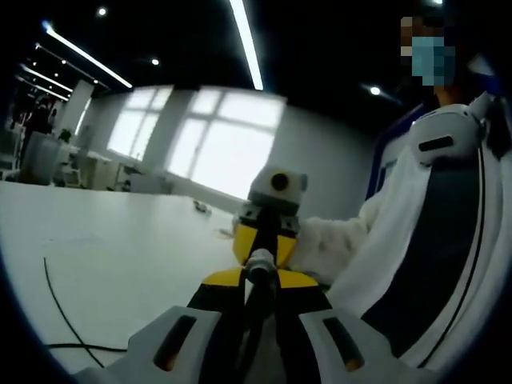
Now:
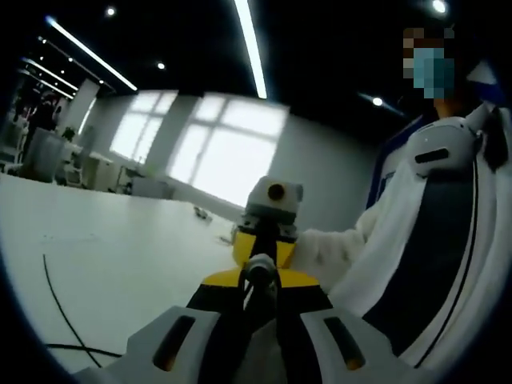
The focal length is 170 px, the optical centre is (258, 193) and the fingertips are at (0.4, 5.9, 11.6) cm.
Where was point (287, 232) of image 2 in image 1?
[289, 225]
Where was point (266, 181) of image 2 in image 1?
[268, 170]
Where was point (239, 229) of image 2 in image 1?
[240, 221]
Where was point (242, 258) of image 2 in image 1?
[243, 252]
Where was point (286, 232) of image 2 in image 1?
[288, 225]
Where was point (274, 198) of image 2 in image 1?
[277, 188]
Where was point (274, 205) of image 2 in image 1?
[277, 195]
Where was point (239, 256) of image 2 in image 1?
[240, 250]
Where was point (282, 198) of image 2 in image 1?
[285, 188]
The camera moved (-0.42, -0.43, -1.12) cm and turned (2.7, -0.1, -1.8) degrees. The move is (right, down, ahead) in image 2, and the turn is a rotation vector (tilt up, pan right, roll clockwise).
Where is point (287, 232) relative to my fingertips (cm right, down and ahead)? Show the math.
Same point in image 1: (289, 225)
Lens distortion: small
Corrected for the turn = (289, 225) rotated by (-2.7, 0.1, 1.8) degrees = (288, 234)
Parallax in y = 234 - 232 = 2 px, too small to triangulate
Depth ≈ 21.7 cm
Right of the camera ≈ 3.8 cm
Down from the camera ≈ 5.2 cm
From the fingertips = (right, down, depth) - fingertips = (3.8, 5.2, 21.7) - (0.4, 5.9, 11.6) = (3.4, -0.7, 10.1) cm
Would the fingertips close on that exact spot? no
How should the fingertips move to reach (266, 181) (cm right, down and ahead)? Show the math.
Same point in image 1: (268, 170)
Lens distortion: small
Corrected for the turn = (268, 170) rotated by (-2.7, 0.1, 1.8) degrees = (269, 178)
Parallax in x = 269 - 266 = 3 px, too small to triangulate
Depth ≈ 25.4 cm
Right of the camera = (x - centre x) * depth / focal length = (266 - 258) * 25.4 / 170 = 1.2 cm
Down from the camera = (y - centre y) * depth / focal length = (181 - 193) * 25.4 / 170 = -1.8 cm
From the fingertips = (right, down, depth) - fingertips = (1.2, -1.8, 25.4) - (0.4, 5.9, 11.6) = (0.8, -7.7, 13.8) cm
Would the fingertips close on that exact spot? no
